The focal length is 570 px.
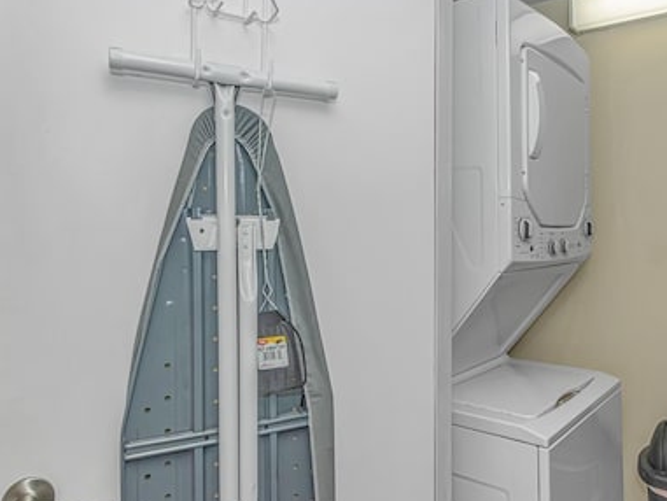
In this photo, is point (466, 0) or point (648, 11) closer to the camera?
point (466, 0)

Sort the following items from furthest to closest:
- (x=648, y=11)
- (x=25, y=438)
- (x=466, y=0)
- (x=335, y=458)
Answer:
1. (x=648, y=11)
2. (x=466, y=0)
3. (x=335, y=458)
4. (x=25, y=438)

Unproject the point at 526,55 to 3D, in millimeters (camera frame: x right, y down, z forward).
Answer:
(613, -620, 1742)

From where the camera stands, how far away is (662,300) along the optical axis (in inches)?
86.6

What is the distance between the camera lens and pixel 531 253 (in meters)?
1.78

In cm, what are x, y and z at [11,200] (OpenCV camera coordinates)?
(-49, -8, 95)

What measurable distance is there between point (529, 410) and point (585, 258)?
31.9 inches

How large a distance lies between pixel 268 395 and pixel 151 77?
0.63 metres

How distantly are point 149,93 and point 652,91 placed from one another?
6.67ft

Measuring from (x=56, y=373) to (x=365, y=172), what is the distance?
702 mm

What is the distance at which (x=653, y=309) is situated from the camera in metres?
2.22

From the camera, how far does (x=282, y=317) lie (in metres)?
1.17

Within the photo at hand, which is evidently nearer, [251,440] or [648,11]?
[251,440]

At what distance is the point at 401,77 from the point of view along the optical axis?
4.38 feet

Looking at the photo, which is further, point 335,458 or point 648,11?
point 648,11

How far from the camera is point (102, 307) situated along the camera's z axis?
102 cm

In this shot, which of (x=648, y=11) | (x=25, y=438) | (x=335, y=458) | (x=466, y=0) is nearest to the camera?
(x=25, y=438)

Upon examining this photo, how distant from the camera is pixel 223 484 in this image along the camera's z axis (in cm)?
107

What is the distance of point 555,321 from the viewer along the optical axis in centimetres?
251

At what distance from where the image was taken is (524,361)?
250 cm

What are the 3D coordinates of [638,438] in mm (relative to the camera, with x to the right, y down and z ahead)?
(1258, 777, 2235)

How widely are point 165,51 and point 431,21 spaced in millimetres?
659

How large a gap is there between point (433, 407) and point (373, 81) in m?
0.80
